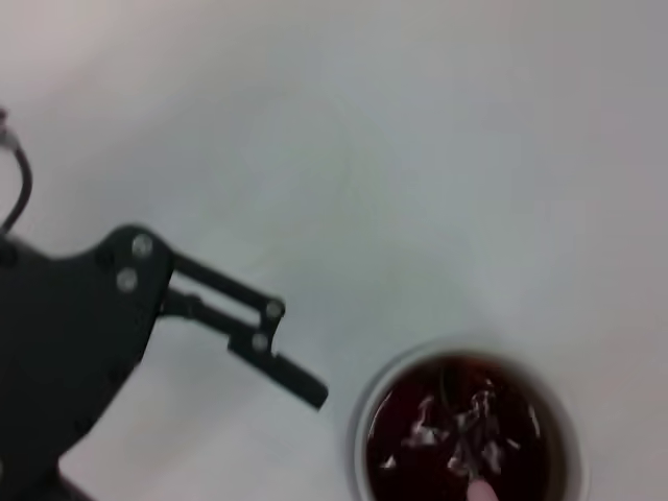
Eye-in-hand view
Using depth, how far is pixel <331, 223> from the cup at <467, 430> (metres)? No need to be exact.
0.12 m
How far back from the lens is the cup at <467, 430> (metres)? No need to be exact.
0.30 m
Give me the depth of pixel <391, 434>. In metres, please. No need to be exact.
0.30 m
